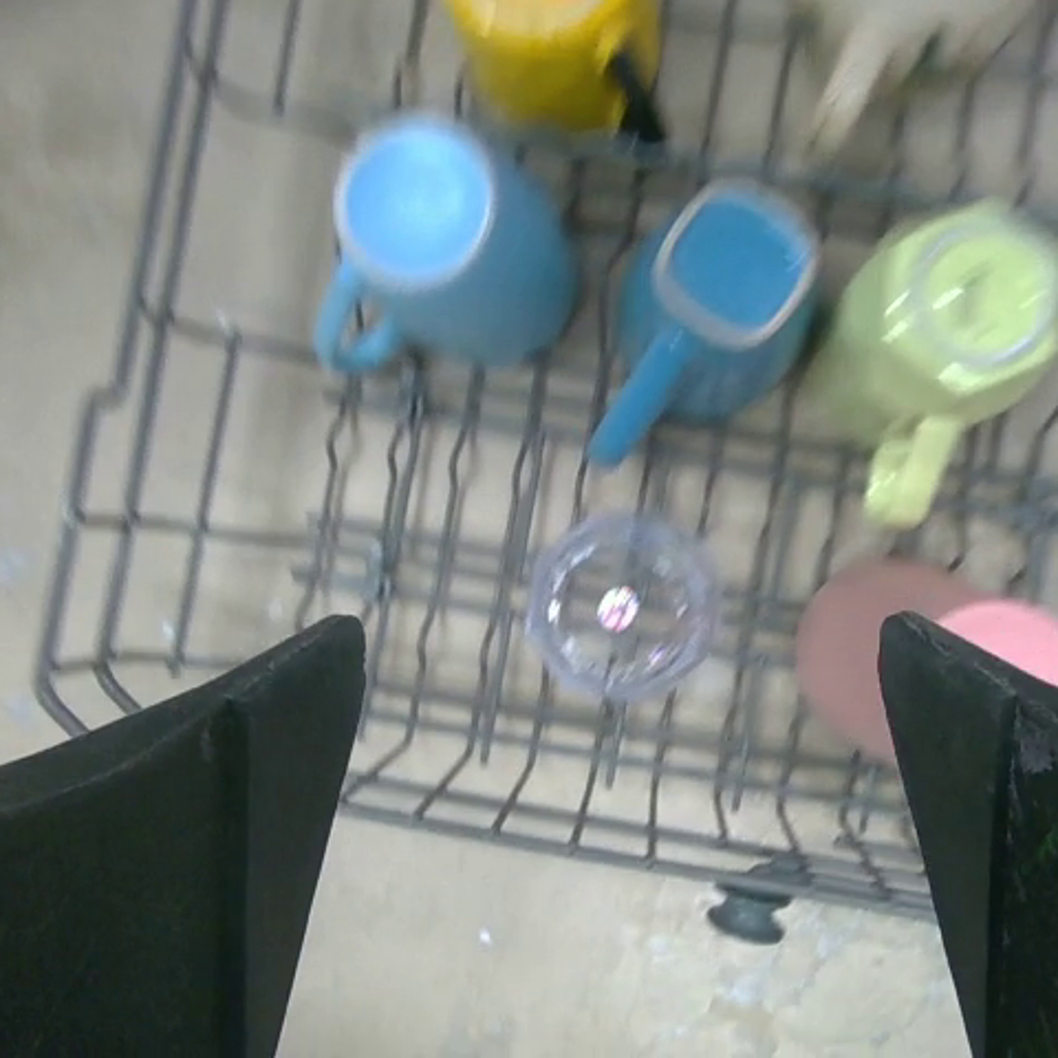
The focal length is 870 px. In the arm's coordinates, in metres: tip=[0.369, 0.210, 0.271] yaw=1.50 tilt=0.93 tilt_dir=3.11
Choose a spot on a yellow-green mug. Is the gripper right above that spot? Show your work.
Yellow-green mug: pixel (948, 329)
Spot straight below the gripper: (651, 602)
Offset right in the picture ≈ 0.099 m
Offset up in the picture ≈ 0.089 m
Picture right, in the arm's axes = (cos(yaw), sin(yaw)) = (cos(1.50), sin(1.50)) = (0.071, 0.997)
Picture up, in the arm's axes = (-sin(yaw), cos(yaw)) = (-0.997, 0.071)
Move = offset right · picture right + offset up · picture up = 0.099 · (0.071, 0.997) + 0.089 · (-0.997, 0.071) = (-0.082, 0.105) m
Goal = tip + move = (0.369, 0.210) + (-0.082, 0.105) = (0.287, 0.315) m
Length of the move = √((-0.082)² + 0.105²) = 0.133 m
Lined up (within 0.02 m)? 0.133 ≥ 0.02, so no
